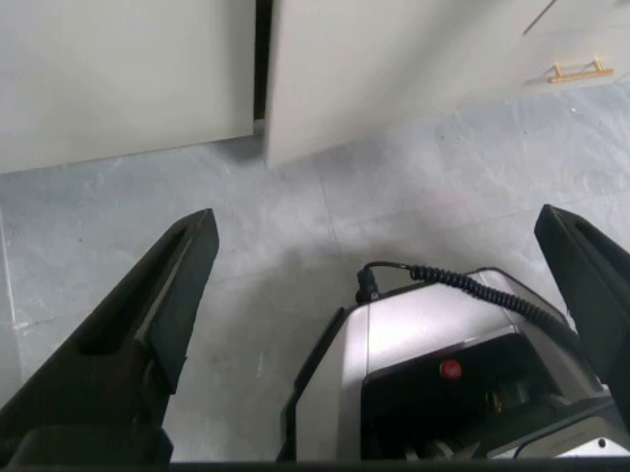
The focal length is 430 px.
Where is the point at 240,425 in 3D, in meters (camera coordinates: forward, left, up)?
(0.753, 0.128, -0.330)

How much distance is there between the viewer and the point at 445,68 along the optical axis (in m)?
0.67

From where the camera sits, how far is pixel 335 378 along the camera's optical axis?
55.6 cm

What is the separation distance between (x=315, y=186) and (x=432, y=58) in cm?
33.6

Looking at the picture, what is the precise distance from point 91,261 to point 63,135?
25.6 cm

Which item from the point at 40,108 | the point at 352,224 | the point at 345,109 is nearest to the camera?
the point at 40,108

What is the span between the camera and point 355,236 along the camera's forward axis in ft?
2.80

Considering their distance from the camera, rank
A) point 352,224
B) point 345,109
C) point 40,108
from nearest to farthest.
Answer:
point 40,108 < point 345,109 < point 352,224

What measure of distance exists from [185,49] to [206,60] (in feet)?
0.11

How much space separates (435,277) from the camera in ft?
1.97

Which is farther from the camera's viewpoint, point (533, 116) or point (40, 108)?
point (533, 116)

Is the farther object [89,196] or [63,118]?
[89,196]

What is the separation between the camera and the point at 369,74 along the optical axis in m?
0.63

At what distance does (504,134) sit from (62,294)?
3.091 feet

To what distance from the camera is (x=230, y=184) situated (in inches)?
33.07

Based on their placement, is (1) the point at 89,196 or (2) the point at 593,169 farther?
(2) the point at 593,169

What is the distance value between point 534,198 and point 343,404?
0.67 meters

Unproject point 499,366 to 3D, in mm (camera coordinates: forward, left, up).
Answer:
(586, -260, -184)

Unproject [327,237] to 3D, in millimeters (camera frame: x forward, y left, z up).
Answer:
(845, -25, -4)

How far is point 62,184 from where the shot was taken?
0.79 m

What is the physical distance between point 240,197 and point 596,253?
0.77m

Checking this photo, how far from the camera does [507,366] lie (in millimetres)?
588

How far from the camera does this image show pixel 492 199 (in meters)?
0.92
